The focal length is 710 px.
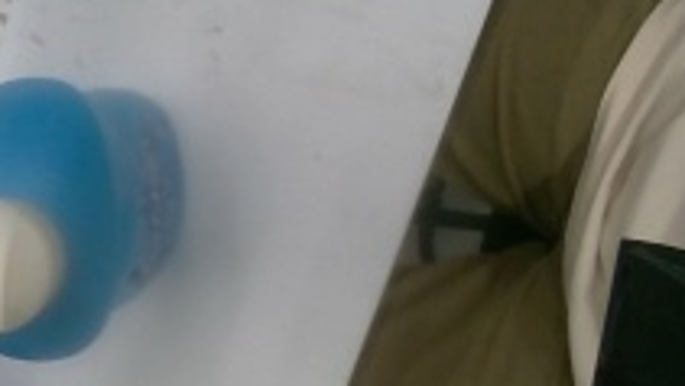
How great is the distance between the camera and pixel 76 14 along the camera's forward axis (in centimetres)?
33.5

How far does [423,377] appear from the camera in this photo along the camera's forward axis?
0.485 metres

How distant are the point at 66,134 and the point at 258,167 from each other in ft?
0.551

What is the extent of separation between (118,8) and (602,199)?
296 mm

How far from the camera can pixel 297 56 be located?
350mm

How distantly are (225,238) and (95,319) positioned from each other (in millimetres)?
165

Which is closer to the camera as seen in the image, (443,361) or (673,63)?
(673,63)

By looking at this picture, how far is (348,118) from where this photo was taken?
1.170ft

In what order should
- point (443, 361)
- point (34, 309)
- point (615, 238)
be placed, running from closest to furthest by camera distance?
point (34, 309) < point (615, 238) < point (443, 361)

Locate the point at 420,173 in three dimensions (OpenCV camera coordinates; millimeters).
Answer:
(37, -9, 364)

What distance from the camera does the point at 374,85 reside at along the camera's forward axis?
14.04 inches

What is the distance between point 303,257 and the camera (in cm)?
36.1

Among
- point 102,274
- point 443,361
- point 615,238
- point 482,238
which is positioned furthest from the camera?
point 482,238

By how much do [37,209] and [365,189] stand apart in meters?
0.209

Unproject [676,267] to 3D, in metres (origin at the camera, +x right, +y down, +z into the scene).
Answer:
(0.039, 0.009, 0.091)

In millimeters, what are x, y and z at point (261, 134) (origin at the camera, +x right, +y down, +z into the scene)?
(-41, -29, 352)

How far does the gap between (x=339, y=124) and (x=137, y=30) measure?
110 millimetres

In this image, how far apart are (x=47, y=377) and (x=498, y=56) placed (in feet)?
1.107

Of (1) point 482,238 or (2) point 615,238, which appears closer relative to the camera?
(2) point 615,238

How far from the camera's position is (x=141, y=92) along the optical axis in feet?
1.124

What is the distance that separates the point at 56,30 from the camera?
1.098 feet

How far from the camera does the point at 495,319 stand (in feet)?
1.618
